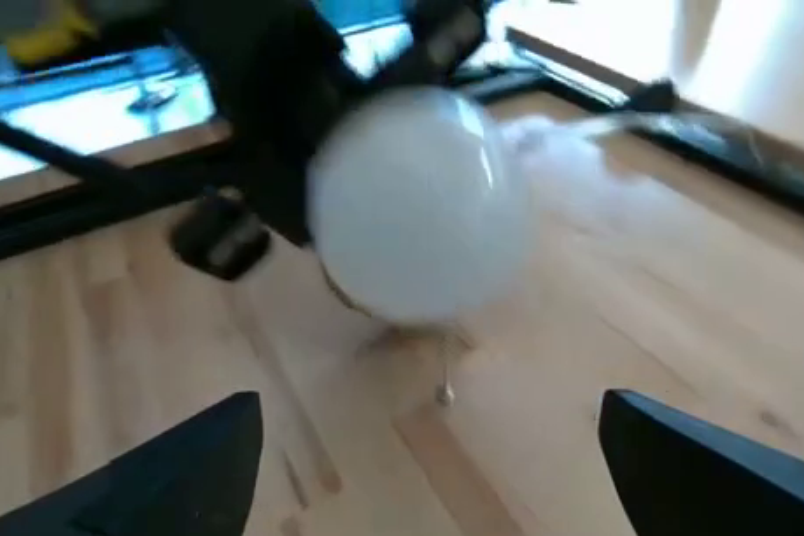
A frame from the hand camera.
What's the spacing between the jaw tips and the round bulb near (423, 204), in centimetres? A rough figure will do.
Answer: 5 centimetres
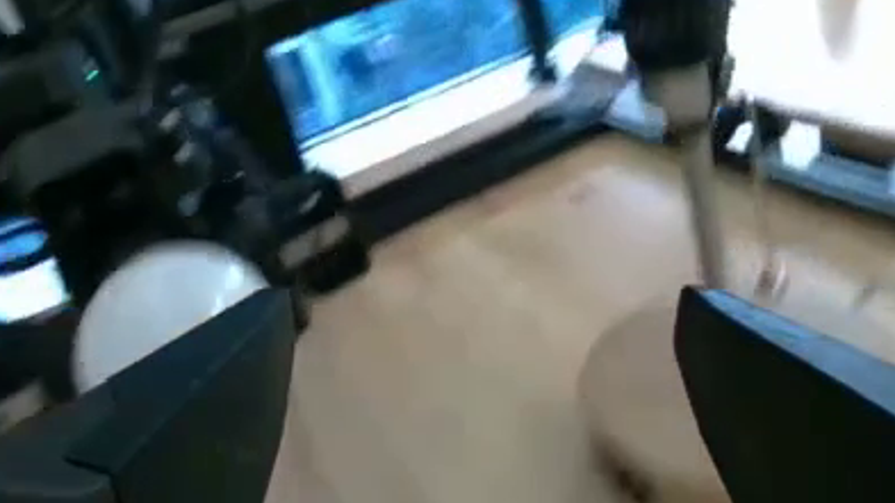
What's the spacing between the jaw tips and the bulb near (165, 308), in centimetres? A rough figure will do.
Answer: 14 centimetres
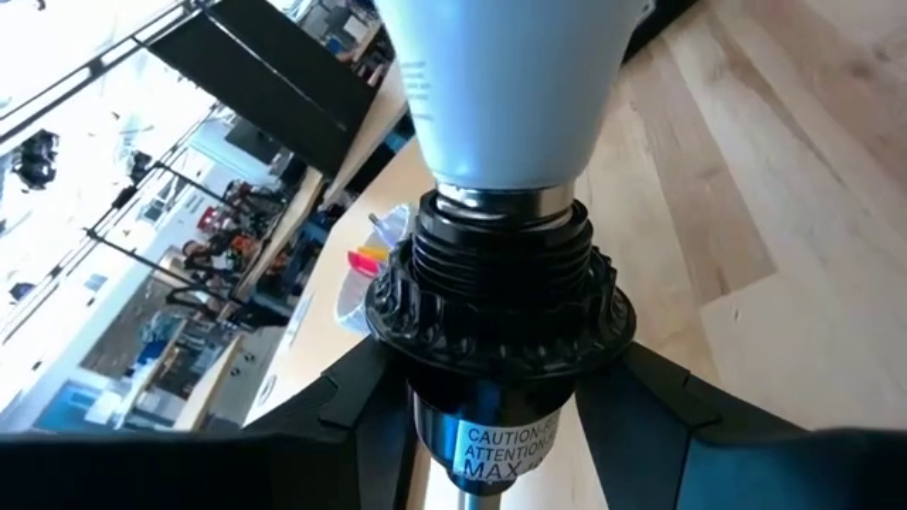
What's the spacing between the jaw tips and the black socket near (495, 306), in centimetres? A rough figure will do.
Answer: 4 centimetres
